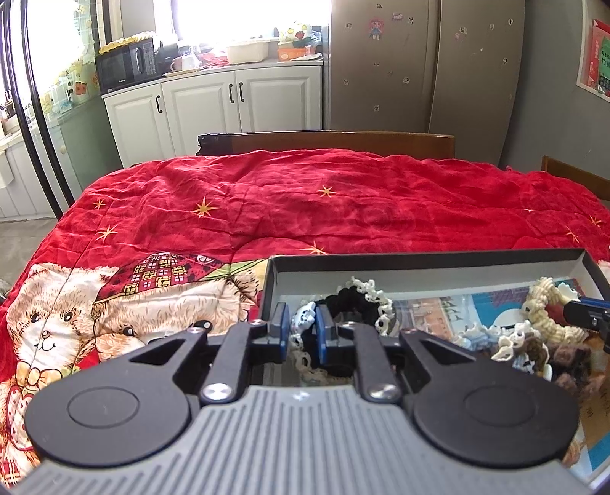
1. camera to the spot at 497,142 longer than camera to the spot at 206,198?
Yes.
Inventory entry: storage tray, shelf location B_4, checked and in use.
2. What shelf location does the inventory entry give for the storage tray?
The storage tray's shelf location is B_4.
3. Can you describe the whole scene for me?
A dark gripper reaches over a table covered with a red cloth that has gold stars and cartoon animals on it. In front of it is a shallow, dark-rimmed box holding fluffy, ruffled bands. Behind the table is a bright kitchen with white cabinets, a microwave and a grey fridge.
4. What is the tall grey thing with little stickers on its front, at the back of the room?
It looks like a refrigerator.
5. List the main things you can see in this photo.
Gripper, red cloth, shallow box, scrunchies, cabinets, microwave, fridge, chairs
